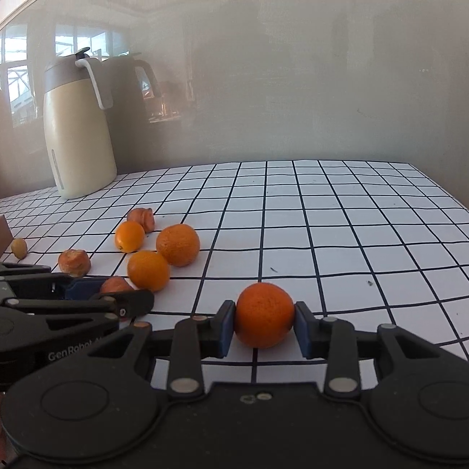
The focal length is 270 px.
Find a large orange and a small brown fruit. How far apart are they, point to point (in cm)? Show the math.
Large orange: pixel (264, 311), depth ≈ 12.8 cm
Small brown fruit: pixel (73, 262), depth ≈ 21.5 cm
Offset across the image ≈ 18.7 cm
Depth offset = 21.5 - 12.8 = 8.7 cm
Straight-line distance = √(offset across the image² + depth offset²) = √(18.7² + 8.7²) = 20.6 cm
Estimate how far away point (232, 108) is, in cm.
46.3
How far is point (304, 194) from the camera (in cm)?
35.5
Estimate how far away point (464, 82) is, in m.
0.38
